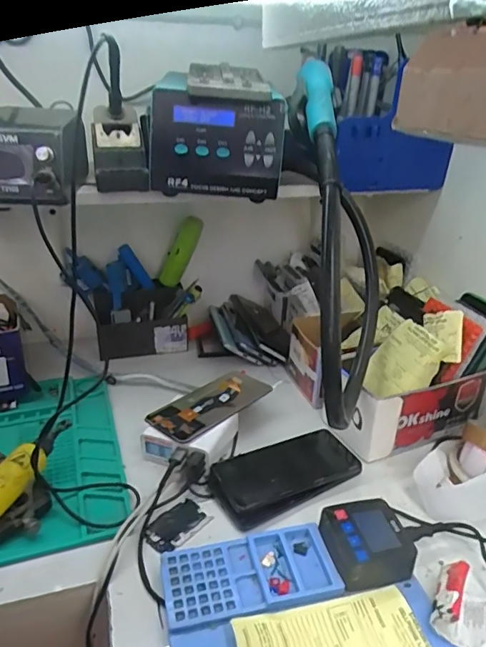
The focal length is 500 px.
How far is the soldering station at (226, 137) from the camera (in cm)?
59.9
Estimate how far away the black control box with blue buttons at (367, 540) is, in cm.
45.7
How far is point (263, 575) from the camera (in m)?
0.43
